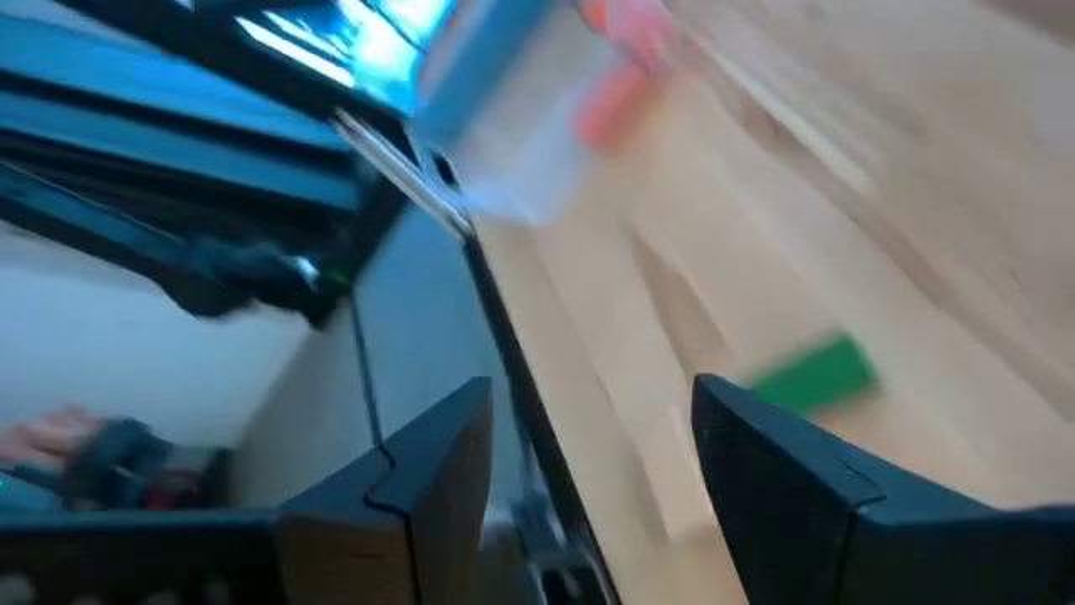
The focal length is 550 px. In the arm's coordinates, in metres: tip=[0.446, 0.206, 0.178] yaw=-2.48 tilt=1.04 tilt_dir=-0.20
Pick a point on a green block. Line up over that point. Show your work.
Green block: at (812, 373)
Going straight down, the gripper lands at: (900, 451)
Error right in the image ≈ -0.026 m
Error up in the image ≈ 0.035 m
Image right, in the arm's axes = (cos(yaw), sin(yaw)) = (cos(-2.48), sin(-2.48)) = (-0.789, -0.614)
Image up, in the arm's axes = (-sin(yaw), cos(yaw)) = (0.614, -0.789)
Move = error right * image right + error up * image up = -0.026 * (-0.789, -0.614) + 0.035 * (0.614, -0.789) = (0.042, -0.012) m
Goal = tip + move = (0.446, 0.206) + (0.042, -0.012) = (0.488, 0.194) m
Distance to move = sqrt(0.042^2 + (-0.012)^2) = 0.044 m
Lined up to begin with (within 0.02 m)? 0.044 >= 0.02, so no
